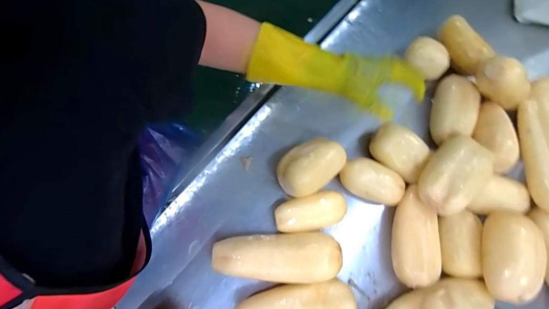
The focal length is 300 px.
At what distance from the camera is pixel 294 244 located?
457 mm

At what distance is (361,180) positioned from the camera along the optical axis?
0.499 metres

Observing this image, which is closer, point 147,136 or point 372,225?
point 147,136

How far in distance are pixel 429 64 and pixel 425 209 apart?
0.269 m

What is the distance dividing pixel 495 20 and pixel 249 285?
0.735 meters

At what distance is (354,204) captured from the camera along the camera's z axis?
20.54 inches

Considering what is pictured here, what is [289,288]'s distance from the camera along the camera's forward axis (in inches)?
17.99

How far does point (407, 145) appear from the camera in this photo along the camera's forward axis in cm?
49.2

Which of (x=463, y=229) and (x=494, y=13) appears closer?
(x=463, y=229)

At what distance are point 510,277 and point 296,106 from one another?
42.4 centimetres

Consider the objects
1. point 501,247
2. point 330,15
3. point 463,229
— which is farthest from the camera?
point 330,15

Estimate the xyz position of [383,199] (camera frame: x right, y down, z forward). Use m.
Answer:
(0.185, 0.076, 0.499)

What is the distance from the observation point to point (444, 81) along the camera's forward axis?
1.763 feet

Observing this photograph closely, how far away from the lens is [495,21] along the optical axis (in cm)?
62.1

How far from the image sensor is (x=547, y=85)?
51.7 centimetres

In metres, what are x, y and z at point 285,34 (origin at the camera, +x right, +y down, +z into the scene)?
(0.016, -0.167, 0.410)

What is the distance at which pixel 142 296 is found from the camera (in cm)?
48.3

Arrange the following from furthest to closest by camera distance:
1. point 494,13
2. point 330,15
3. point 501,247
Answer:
point 494,13
point 330,15
point 501,247

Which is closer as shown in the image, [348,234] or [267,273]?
[267,273]

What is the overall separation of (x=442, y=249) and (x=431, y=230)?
0.032 metres

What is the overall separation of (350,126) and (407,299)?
0.300m

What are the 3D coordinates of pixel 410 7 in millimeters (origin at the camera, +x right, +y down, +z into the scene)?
(290, -313, 617)

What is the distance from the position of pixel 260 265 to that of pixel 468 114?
1.459ft
